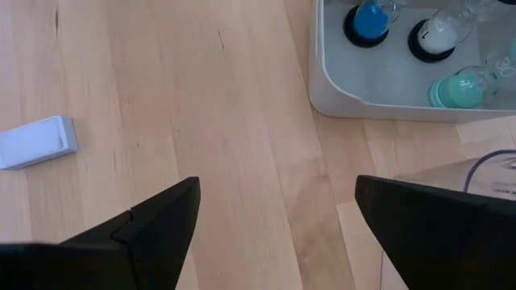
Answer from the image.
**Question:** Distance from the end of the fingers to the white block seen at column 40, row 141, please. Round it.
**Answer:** Around 25 cm to the white block seen at column 40, row 141.

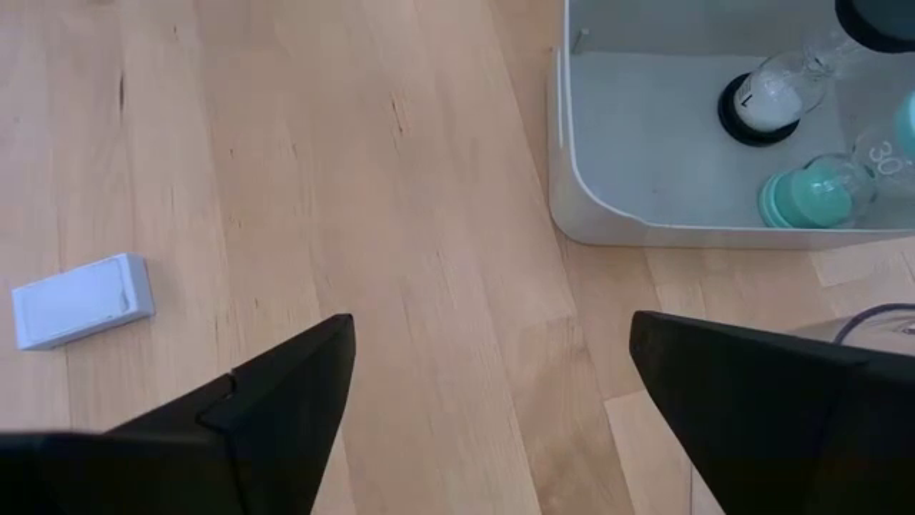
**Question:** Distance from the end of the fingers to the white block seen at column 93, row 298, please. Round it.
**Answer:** Around 25 cm to the white block seen at column 93, row 298.

